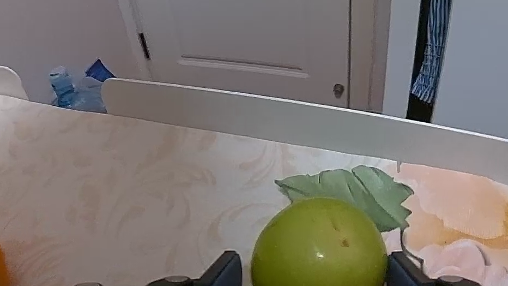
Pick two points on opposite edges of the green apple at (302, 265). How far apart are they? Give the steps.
Physical span ≈ 4.3 cm
Endpoints: (252, 258), (383, 277)
Span in the image = sqrt((383 - 252)^2 + (277 - 258)^2) = 132 px
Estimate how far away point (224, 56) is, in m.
1.310
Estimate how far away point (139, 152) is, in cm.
23.8
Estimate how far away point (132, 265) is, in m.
0.184
